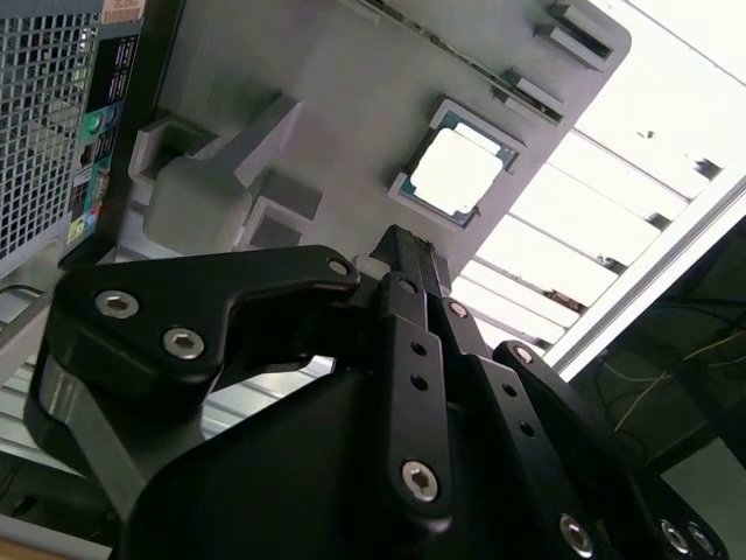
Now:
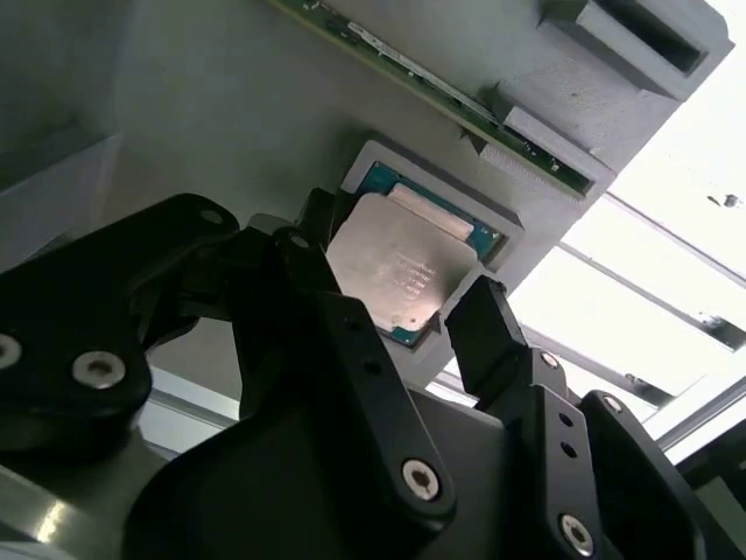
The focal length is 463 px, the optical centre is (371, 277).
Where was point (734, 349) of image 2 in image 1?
[662, 231]
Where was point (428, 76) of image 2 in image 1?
[478, 64]
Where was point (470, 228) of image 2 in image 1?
[498, 148]
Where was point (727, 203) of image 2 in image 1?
[649, 136]
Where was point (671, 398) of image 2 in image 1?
[627, 269]
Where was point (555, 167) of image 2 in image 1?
[544, 109]
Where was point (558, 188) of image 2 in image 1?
[545, 120]
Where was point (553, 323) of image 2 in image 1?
[548, 215]
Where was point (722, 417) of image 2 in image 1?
[660, 281]
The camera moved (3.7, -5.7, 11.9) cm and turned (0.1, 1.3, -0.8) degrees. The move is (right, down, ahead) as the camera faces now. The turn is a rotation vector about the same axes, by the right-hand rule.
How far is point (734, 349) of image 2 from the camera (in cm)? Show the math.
Match in image 1: (662, 231)
Lens distortion: small
Without the rotation = (662, 231) rotated by (-0.1, -1.3, 0.8) degrees = (648, 236)
Shift in y = 236 - 349 = -113 px
Pixels from centre = 236 - 277 = -41 px
Depth = (focal length * move down - pixels from centre * move ahead) / shift = (463 * (-5.7) - (-41) * 11.9) / (-113) = (-2639.1 - (-487.9)) / (-113) = -2151.2 / (-113) = 19.0 cm
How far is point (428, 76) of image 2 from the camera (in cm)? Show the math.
Match in image 1: (478, 64)
Lens distortion: small
Without the rotation = (478, 64) rotated by (-0.1, -1.3, 0.8) degrees = (470, 67)
Shift in x = 470 - 428 = 42 px
Pixels from centre = 470 - 371 = 99 px
Depth = (focal length * move right - pixels from centre * move ahead) / shift = (463 * 3.7 - 99 * 11.9) / 42 = (1713.1 - 1178.1) / 42 = 535 / 42 = 12.7 cm
